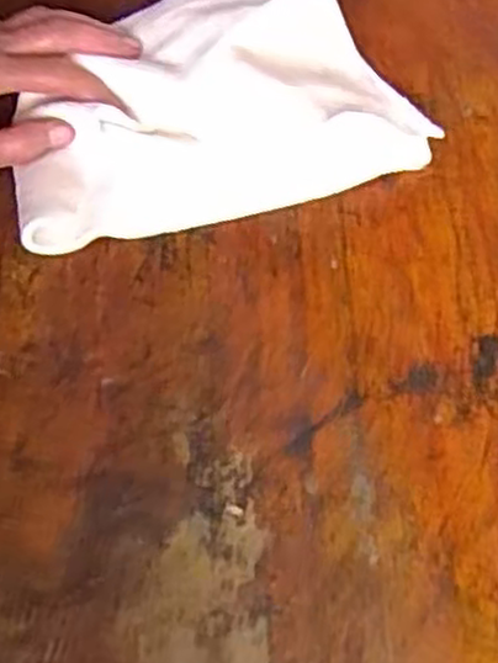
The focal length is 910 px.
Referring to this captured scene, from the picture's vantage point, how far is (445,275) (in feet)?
1.480

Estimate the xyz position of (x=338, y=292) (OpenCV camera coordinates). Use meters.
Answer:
(0.043, -0.020, 0.445)

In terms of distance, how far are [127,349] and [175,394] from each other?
33 mm

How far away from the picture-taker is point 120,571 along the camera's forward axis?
0.391 meters

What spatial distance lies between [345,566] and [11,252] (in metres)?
0.220

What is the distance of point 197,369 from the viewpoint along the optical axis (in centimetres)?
42.9

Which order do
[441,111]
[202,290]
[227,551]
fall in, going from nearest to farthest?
[227,551] < [202,290] < [441,111]

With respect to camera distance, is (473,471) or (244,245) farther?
(244,245)

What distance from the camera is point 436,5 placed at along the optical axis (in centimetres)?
53.1

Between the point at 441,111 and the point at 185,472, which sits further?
the point at 441,111

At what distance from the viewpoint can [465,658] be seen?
37.5cm

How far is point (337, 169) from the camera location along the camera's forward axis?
470 mm

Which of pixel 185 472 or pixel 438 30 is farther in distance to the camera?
pixel 438 30

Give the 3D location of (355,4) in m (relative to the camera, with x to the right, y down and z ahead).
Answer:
(0.066, -0.201, 0.537)

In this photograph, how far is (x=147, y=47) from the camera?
494mm

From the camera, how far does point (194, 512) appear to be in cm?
40.3

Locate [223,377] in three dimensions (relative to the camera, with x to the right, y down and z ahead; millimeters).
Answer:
(-12, 20, 427)

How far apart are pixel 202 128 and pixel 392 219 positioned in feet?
0.369

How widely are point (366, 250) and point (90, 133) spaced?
160 mm

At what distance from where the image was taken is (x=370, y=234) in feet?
1.514

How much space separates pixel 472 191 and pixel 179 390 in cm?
18.7

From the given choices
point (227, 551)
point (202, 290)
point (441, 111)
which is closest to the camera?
point (227, 551)

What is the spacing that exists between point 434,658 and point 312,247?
191mm
